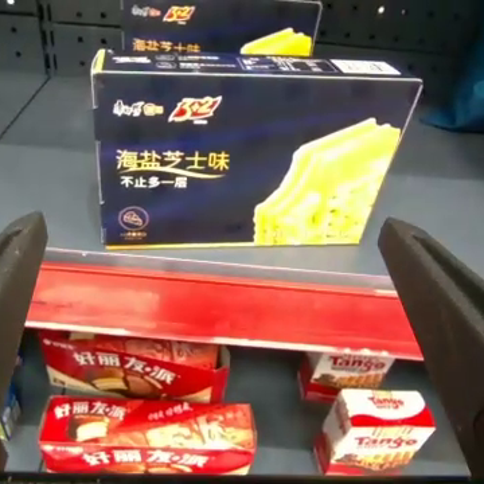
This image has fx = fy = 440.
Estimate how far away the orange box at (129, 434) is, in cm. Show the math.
Physical size: about 21.4 cm
Opposite edges: (41, 434), (256, 436)
Size in pixels = sqrt((256 - 41)^2 + (436 - 434)^2) = 215 px
Distance from the camera = focal length * physical size / size in pixels = 440 * 21.4 / 215 = 43.8 cm
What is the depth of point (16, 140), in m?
0.346
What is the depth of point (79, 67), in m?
0.456
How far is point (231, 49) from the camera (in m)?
0.339
